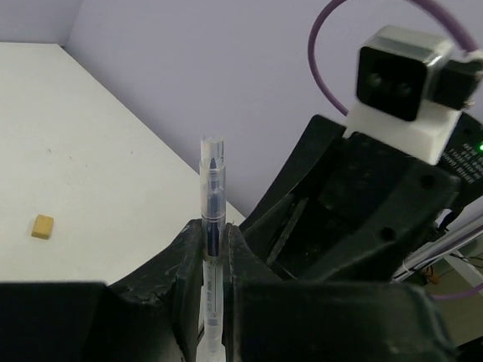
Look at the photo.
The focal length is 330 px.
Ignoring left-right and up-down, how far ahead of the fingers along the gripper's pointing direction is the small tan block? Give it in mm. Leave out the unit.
174

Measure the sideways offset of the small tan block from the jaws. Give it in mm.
257 to the left

